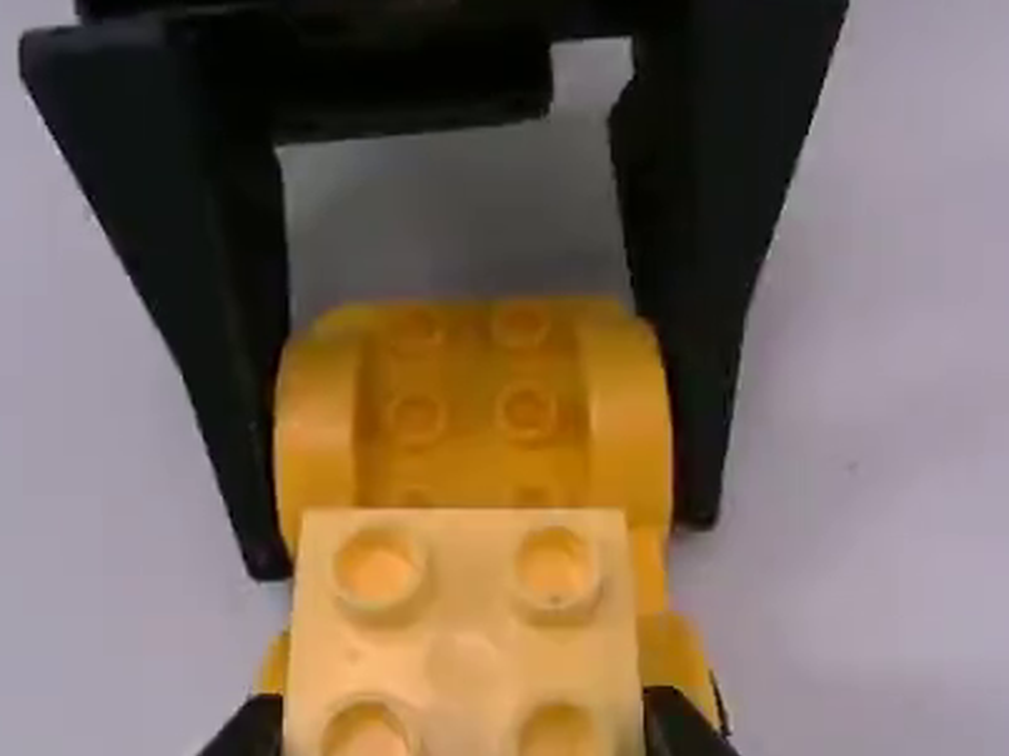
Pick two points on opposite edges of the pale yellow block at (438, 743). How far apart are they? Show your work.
Actual size ~ 3.0 cm
Edges: (286, 743), (642, 743)
Apparent size = 642 - 286 = 356 px
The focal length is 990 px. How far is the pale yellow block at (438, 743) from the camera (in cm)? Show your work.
Distance from the camera = focal length * actual size / apparent size = 990 * 3.0 / 356 = 8.3 cm
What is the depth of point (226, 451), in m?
0.135
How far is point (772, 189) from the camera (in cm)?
12.4
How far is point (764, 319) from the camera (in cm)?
17.7
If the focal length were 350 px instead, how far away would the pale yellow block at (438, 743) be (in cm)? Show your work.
Distance from the camera = focal length * actual size / apparent size = 350 * 3.0 / 356 = 2.9 cm
